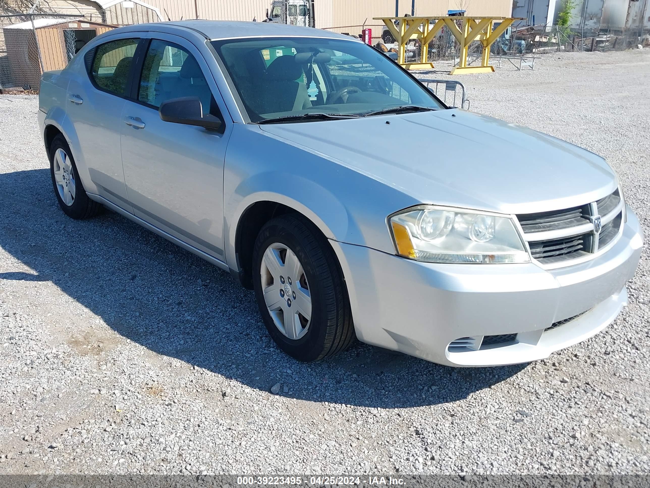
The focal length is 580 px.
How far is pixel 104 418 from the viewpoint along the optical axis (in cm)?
272

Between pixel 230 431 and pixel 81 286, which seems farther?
pixel 81 286

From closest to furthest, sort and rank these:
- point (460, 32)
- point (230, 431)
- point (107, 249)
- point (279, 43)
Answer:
point (230, 431) → point (279, 43) → point (107, 249) → point (460, 32)

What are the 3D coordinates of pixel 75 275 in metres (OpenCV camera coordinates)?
(-1.83, 0.23, 4.26)

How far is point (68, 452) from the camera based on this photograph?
8.22ft

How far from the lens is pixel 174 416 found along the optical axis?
2748mm

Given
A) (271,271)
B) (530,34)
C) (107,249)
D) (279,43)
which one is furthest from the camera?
(530,34)

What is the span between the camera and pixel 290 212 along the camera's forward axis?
10.1 feet

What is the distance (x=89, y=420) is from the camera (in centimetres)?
271

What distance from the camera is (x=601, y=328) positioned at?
9.47 feet

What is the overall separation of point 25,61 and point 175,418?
1427 centimetres

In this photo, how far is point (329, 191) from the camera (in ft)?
8.98

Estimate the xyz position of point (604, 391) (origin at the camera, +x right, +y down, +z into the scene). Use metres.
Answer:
(1.42, 0.74, 2.95)

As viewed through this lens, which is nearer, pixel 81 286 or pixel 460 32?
pixel 81 286

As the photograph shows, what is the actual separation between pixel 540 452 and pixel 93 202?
4.24 m

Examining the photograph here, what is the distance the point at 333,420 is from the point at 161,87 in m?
2.49

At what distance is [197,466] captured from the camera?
2.44m

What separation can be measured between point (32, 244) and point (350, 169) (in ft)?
10.9

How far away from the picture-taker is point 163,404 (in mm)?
2836

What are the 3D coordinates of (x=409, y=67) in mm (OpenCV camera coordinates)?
(2790, -5826, 19172)

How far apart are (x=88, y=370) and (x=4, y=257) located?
6.71ft

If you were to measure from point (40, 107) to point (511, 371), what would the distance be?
15.8 ft

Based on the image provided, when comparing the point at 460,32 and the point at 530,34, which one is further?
the point at 530,34
